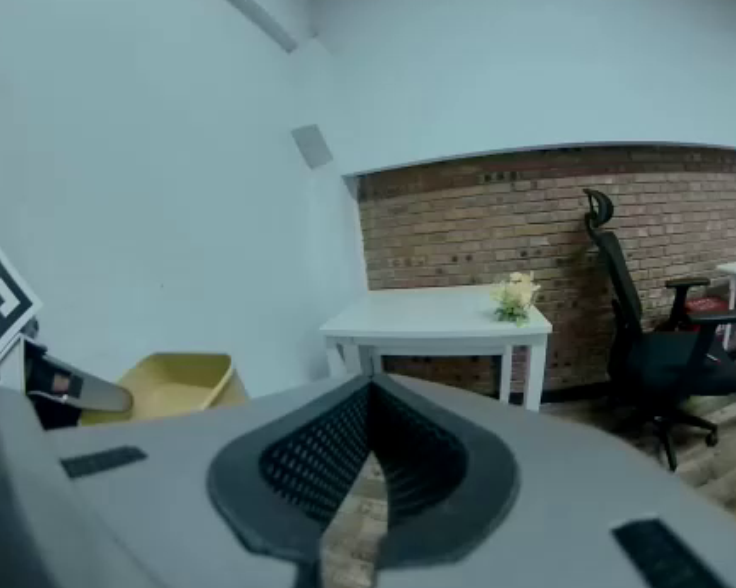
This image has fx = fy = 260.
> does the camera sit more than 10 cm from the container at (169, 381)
yes
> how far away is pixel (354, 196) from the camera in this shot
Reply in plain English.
Pixel (354, 196) sits about 138.7 cm away.
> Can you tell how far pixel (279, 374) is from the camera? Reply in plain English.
102.2 cm.
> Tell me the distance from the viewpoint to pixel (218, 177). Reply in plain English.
I'd estimate 72.5 cm.
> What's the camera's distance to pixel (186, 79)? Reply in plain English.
Estimated at 53.5 cm.
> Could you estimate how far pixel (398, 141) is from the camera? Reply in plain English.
Estimated at 111.0 cm.
